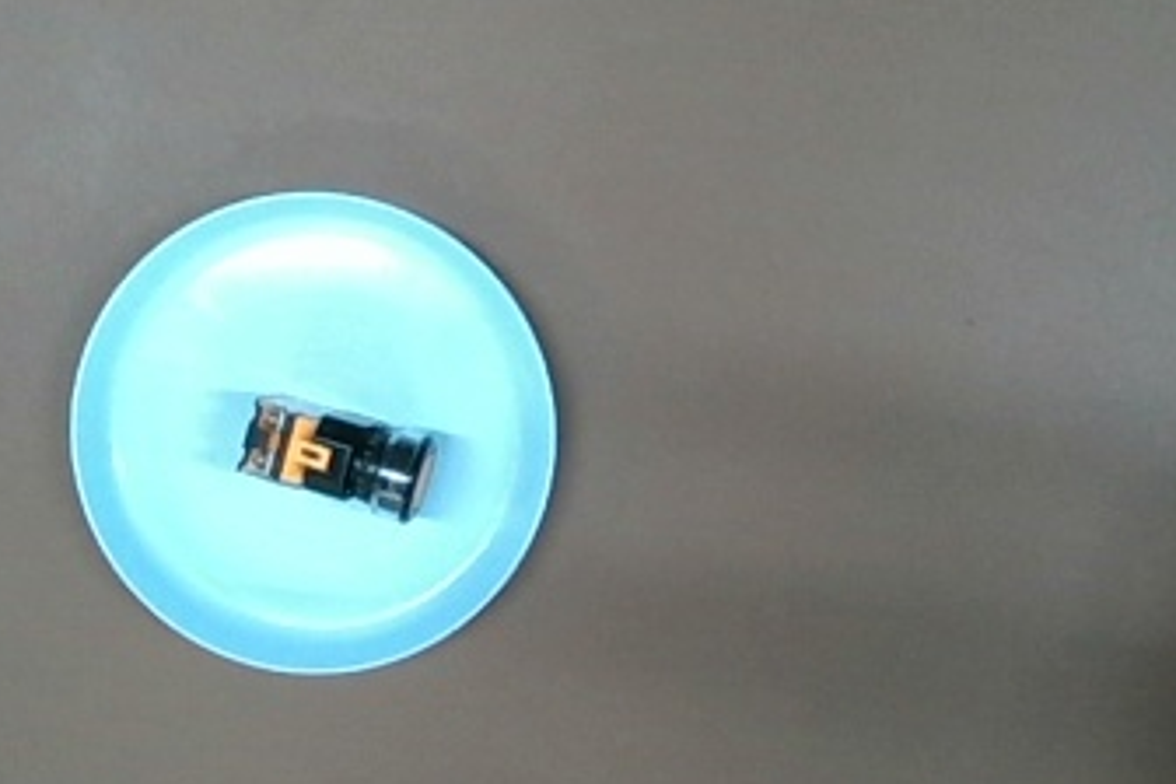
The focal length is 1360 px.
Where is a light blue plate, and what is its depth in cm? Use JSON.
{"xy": [330, 299], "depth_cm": 53.0}
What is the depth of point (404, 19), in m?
0.525
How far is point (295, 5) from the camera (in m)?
0.525
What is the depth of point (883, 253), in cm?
53.0
